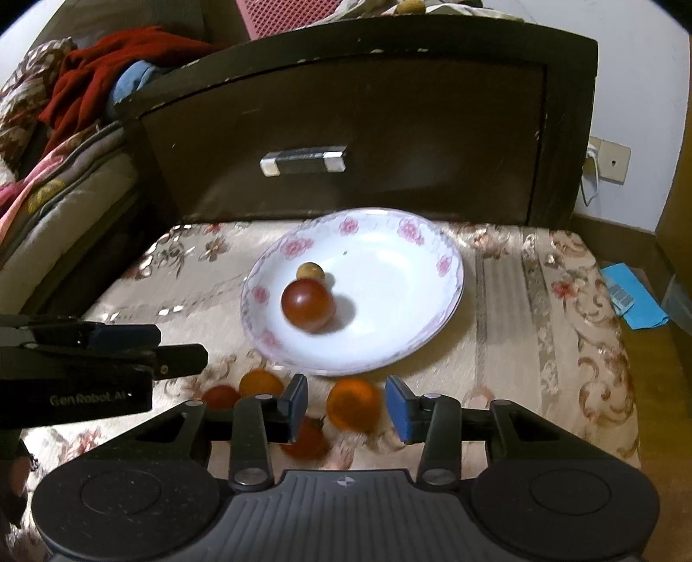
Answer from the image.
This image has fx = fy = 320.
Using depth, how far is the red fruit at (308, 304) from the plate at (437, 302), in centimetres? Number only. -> 9.6
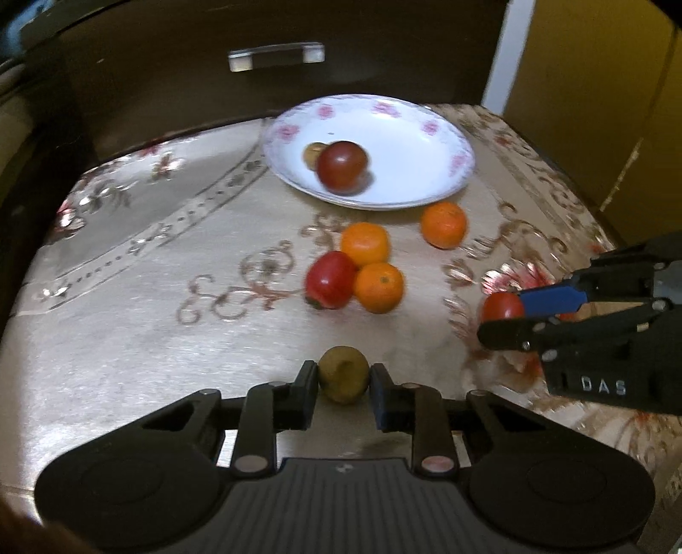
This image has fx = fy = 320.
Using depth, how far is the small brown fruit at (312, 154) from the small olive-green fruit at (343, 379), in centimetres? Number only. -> 18.9
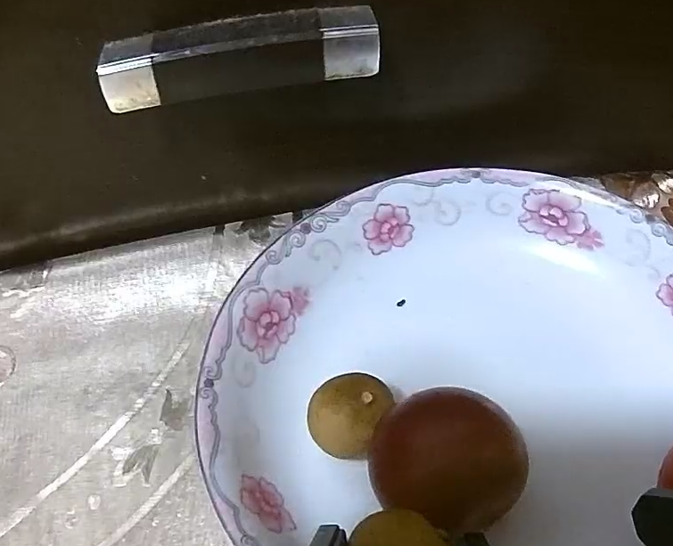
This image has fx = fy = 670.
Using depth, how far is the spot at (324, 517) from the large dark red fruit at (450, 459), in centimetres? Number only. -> 4.7
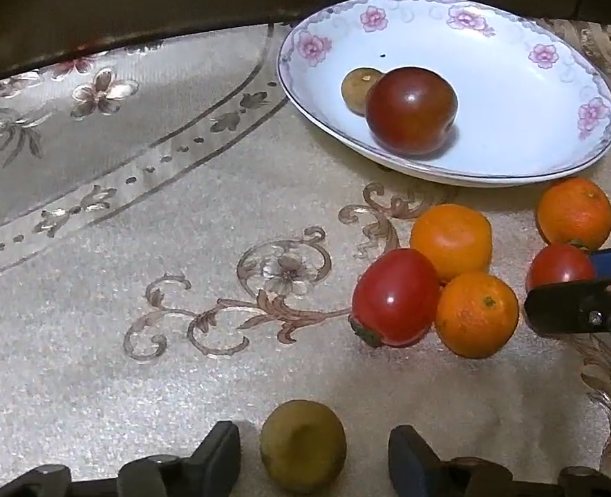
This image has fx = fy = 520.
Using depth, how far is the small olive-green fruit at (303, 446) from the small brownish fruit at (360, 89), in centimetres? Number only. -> 17.7
